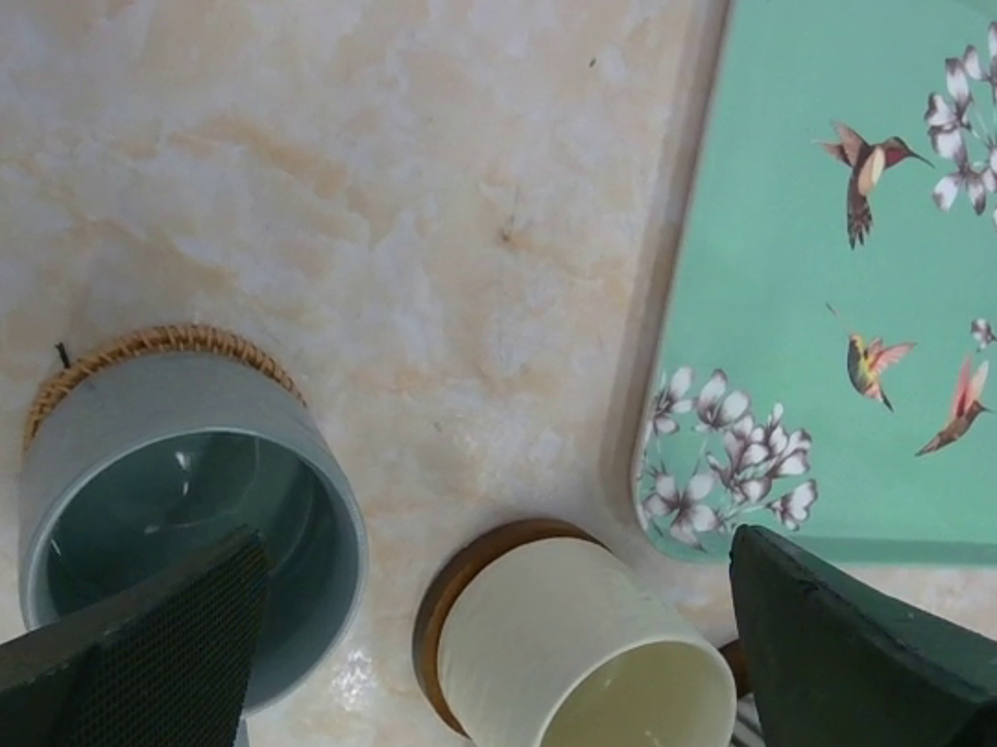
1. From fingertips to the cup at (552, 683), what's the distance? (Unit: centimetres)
The distance from the fingertips to the cup at (552, 683) is 14.8 centimetres.
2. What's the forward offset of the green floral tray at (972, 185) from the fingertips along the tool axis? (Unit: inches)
The remaining forward travel before the fingers are even with the green floral tray at (972, 185) is 12.1 inches.
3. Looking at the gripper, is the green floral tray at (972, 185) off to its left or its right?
With respect to the fingers, the green floral tray at (972, 185) is located on the right.
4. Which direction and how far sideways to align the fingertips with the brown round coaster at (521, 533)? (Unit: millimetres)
The lateral offset of the brown round coaster at (521, 533) from the gripper fingertips is 10 millimetres right.
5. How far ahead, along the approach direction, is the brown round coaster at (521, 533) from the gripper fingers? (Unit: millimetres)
Ignoring sideways offset, the brown round coaster at (521, 533) is ahead of the fingertips along the gripper's pointing direction by 118 millimetres.
